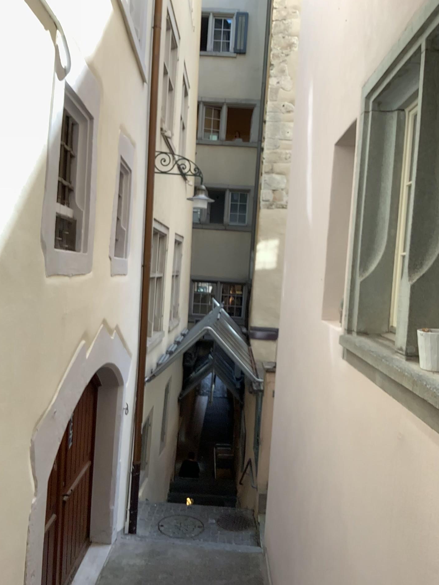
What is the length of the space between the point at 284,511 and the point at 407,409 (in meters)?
3.07

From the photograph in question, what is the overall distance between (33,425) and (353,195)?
2.26m

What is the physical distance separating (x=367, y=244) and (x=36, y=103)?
71.1 inches

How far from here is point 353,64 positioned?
9.27 ft

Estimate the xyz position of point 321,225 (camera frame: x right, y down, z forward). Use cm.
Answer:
(73, -48, 357)

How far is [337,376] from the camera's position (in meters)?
2.78

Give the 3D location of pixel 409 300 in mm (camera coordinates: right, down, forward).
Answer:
(733, 30, 1924)

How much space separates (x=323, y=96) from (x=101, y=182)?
1817 mm

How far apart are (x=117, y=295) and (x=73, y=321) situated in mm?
1600

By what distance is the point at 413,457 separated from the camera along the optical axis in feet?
5.36

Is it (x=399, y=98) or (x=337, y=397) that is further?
(x=337, y=397)

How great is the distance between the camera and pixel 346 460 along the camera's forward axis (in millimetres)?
2515

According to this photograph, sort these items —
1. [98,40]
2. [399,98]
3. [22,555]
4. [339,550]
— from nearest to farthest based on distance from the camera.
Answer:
[399,98], [339,550], [22,555], [98,40]

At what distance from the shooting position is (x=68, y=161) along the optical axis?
322cm

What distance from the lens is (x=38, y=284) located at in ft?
8.42

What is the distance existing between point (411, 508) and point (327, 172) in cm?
235

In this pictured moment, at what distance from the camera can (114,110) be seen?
13.6ft

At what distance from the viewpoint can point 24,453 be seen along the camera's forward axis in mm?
2587

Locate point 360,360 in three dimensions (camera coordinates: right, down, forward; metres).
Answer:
(0.65, 0.31, 2.30)

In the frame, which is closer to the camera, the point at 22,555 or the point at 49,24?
the point at 49,24

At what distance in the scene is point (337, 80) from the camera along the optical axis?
3285mm

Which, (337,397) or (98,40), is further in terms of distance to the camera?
(98,40)

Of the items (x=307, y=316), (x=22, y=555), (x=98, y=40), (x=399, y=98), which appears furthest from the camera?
(x=307, y=316)
